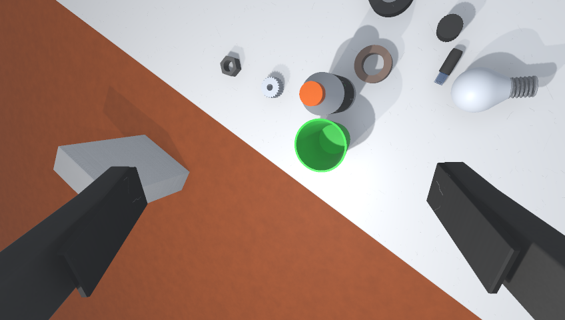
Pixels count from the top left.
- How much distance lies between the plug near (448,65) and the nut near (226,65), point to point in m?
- 0.364 m
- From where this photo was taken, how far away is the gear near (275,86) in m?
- 0.502 m
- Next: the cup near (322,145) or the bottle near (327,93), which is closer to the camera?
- The bottle
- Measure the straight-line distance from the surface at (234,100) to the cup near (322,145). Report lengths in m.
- 0.193 m
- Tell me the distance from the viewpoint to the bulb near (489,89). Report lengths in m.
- 0.351 m
